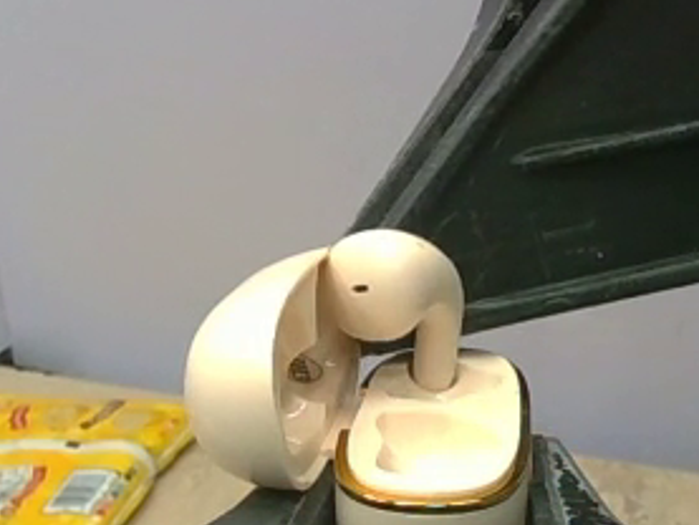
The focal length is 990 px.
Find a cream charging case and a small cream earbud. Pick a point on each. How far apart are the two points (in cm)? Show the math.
Cream charging case: at (430, 463), depth ≈ 11.2 cm
Small cream earbud: at (389, 286), depth ≈ 12.8 cm
Offset in the image plane ≈ 2.1 cm
Depth offset = 12.8 - 11.2 = 1.6 cm
Total distance = √(offset in the image plane² + depth offset²) = √(2.1² + 1.6²) = 2.6 cm
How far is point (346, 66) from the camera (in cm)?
71.2
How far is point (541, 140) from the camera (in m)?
0.15
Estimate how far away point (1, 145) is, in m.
0.82
